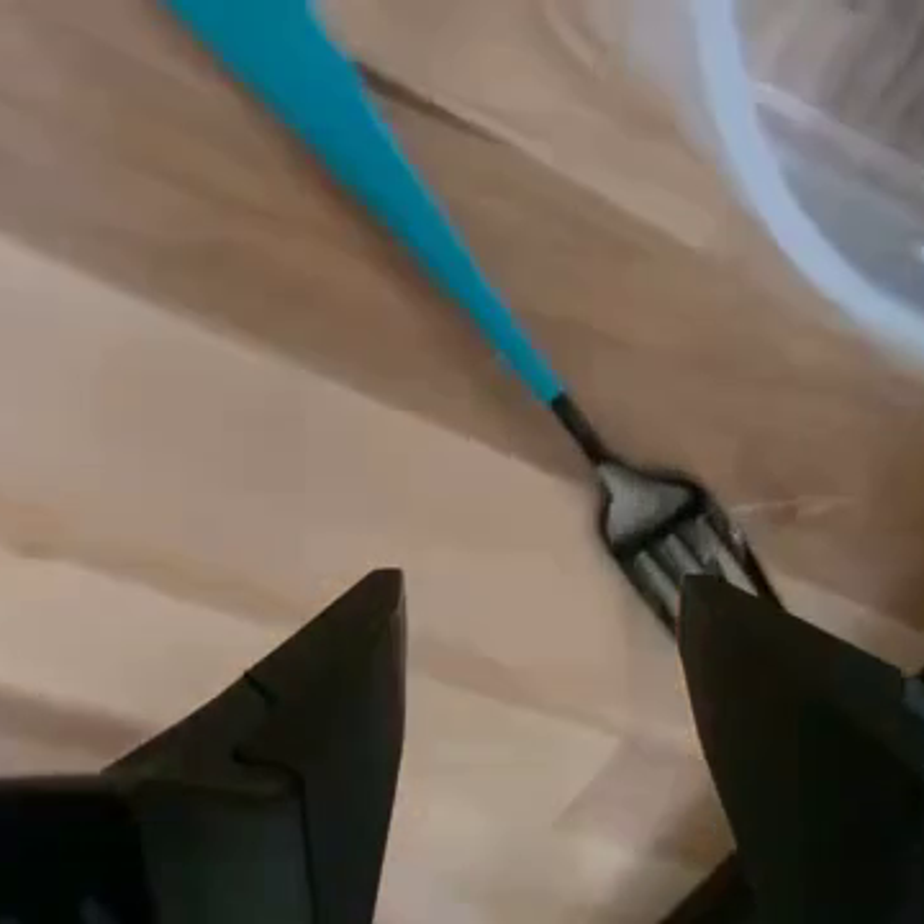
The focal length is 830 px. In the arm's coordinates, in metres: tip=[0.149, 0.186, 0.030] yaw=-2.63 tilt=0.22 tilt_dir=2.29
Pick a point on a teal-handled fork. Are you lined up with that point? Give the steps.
Teal-handled fork: at (417, 219)
Where the gripper would land: (534, 428)
Error right in the image: about -0.019 m
Error up in the image: about 0.038 m
Image right, in the arm's axes = (cos(yaw), sin(yaw)) = (cos(-2.63), sin(-2.63)) = (-0.872, -0.490)
Image up, in the arm's axes = (-sin(yaw), cos(yaw)) = (0.490, -0.872)
Move = error right * image right + error up * image up = -0.019 * (-0.872, -0.490) + 0.038 * (0.490, -0.872) = (0.035, -0.024) m
New position = tip + move = (0.149, 0.186) + (0.035, -0.024) = (0.184, 0.162) m
Distance to move = sqrt(0.035^2 + (-0.024)^2) = 0.042 m
Lined up (within 0.02 m)? 0.042 >= 0.02, so no
